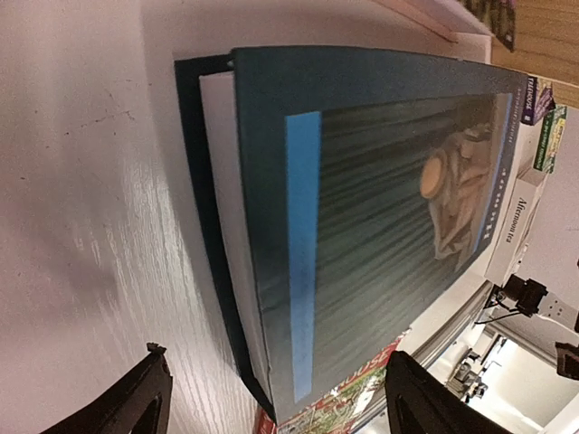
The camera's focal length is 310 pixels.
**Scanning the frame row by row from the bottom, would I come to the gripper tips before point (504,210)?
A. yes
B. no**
A.

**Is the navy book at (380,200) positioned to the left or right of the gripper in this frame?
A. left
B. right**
B.

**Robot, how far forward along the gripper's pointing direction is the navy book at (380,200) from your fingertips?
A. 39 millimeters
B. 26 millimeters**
A.

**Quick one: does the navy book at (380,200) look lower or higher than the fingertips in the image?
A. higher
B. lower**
A.

